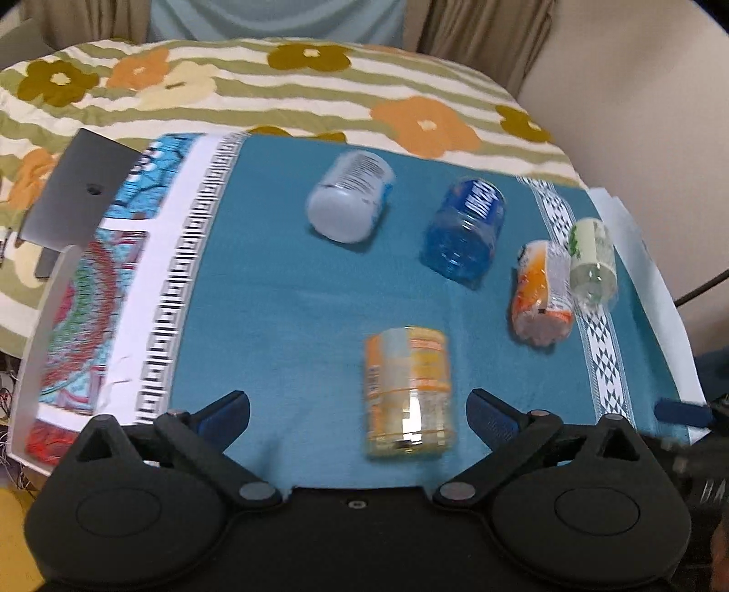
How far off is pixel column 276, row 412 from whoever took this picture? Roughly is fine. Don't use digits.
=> Twenty-three centimetres
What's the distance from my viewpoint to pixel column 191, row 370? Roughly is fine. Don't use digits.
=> Twenty-three centimetres
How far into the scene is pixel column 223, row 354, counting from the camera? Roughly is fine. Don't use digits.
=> Twenty-four centimetres
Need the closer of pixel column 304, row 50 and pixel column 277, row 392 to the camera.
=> Pixel column 277, row 392
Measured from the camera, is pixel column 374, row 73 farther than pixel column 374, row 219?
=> Yes
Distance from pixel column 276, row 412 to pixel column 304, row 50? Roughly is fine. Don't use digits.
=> One hundred nine centimetres
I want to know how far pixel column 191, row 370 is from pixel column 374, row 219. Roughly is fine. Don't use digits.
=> Nineteen centimetres
